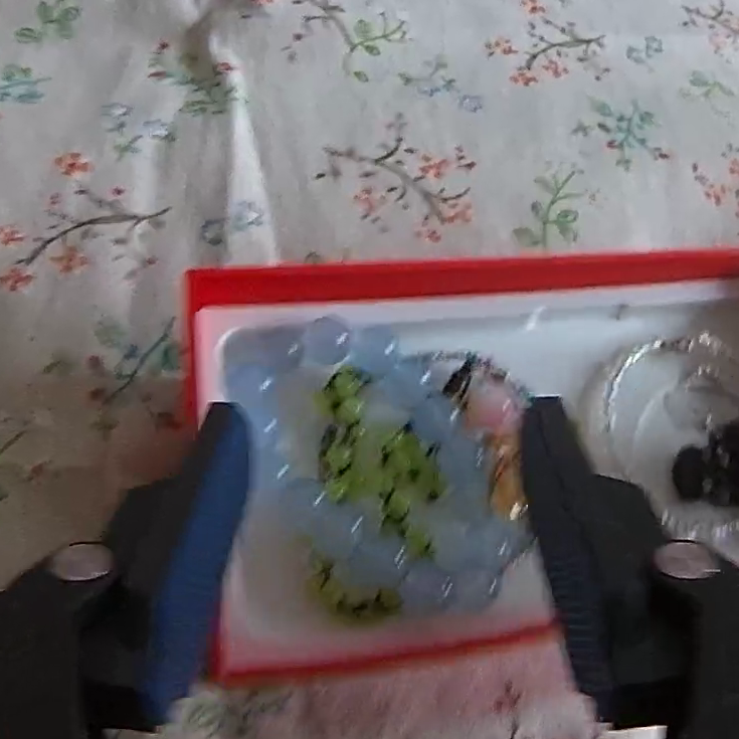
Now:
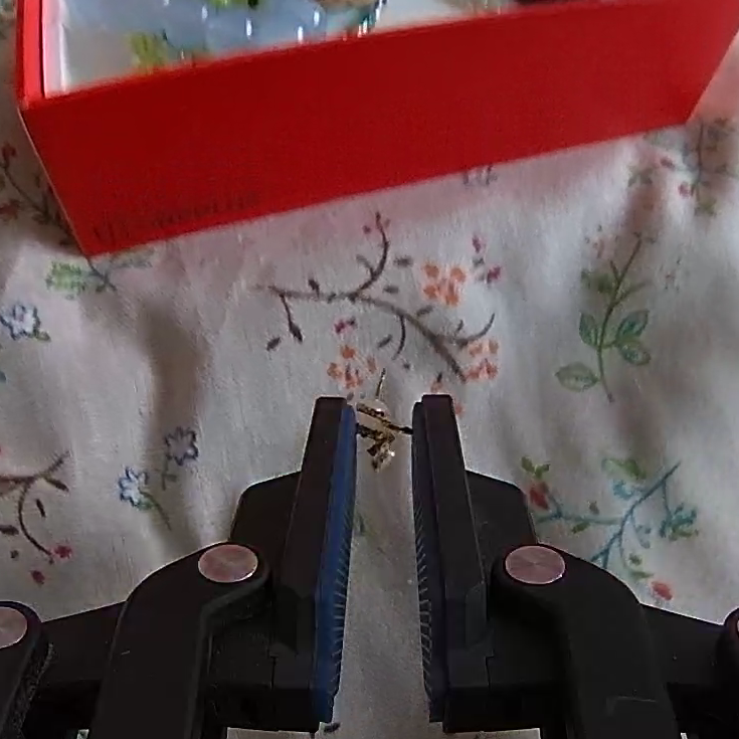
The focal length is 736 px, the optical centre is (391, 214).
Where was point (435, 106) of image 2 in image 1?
hidden
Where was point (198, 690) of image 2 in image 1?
on the gripper
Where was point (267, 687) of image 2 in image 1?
on the gripper
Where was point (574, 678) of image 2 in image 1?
on the gripper
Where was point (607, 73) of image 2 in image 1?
out of view
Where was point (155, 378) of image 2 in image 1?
out of view
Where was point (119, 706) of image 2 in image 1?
on the gripper
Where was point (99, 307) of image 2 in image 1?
out of view
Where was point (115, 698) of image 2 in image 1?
on the gripper
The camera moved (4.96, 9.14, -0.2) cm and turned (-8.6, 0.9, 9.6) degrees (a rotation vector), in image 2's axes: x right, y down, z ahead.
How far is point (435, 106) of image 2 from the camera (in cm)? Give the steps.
Match in image 1: hidden, so can't triangulate
Depth ≈ 16.5 cm
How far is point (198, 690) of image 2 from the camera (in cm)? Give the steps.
Match in image 1: it moves with the camera, so can't triangulate
Depth ≈ 5.7 cm
